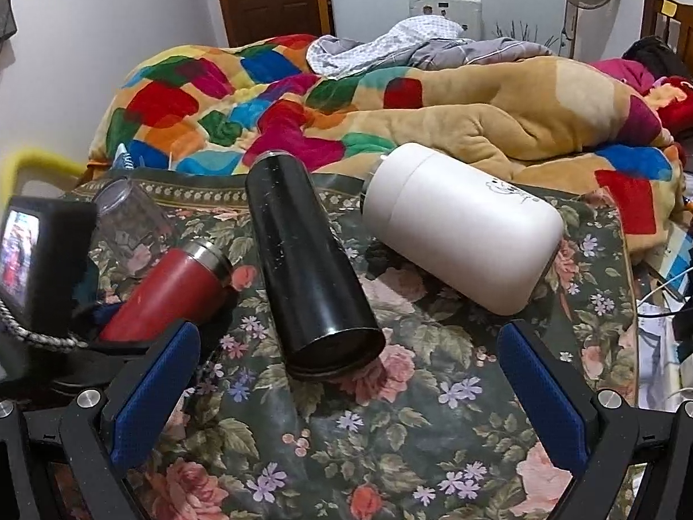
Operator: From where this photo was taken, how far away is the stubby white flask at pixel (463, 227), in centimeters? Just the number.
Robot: 20.7
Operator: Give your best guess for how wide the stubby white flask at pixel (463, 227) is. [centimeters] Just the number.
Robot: 7.7
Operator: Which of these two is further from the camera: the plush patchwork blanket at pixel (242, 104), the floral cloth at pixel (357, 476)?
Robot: plush patchwork blanket
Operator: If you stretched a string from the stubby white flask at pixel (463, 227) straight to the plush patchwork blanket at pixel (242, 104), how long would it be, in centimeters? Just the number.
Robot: 72.6
